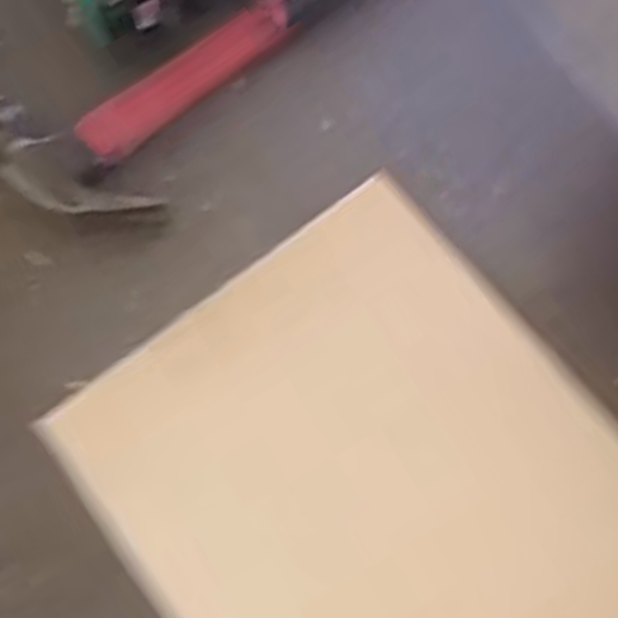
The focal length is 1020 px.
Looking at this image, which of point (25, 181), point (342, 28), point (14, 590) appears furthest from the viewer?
point (342, 28)

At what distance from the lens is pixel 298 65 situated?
2.086ft

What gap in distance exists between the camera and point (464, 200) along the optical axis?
596 millimetres

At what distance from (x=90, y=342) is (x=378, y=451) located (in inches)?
6.69

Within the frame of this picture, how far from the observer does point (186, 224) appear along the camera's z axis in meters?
0.58

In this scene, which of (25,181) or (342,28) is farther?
(342,28)

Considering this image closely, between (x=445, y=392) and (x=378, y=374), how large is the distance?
1.48 inches

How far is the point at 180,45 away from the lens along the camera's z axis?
62.8 cm

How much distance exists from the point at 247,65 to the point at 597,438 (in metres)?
0.30

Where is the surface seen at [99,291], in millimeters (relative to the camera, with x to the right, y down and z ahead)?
(-119, -10, 576)

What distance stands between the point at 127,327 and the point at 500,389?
20.8cm

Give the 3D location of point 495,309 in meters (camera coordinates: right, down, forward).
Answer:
(0.101, 0.000, 0.561)

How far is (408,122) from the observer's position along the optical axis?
612 mm

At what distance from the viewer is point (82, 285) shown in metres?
0.58

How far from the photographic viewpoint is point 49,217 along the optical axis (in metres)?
0.58

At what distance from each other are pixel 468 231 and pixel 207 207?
15.1 cm

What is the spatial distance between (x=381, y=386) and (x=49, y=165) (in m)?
0.23

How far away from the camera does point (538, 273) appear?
1.919 feet

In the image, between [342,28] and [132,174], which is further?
[342,28]

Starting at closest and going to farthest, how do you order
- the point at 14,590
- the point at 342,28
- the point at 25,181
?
the point at 14,590 → the point at 25,181 → the point at 342,28

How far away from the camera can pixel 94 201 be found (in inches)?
22.18

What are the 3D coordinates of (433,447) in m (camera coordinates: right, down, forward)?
(0.066, 0.073, 0.550)

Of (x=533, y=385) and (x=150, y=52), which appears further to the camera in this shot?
(x=150, y=52)
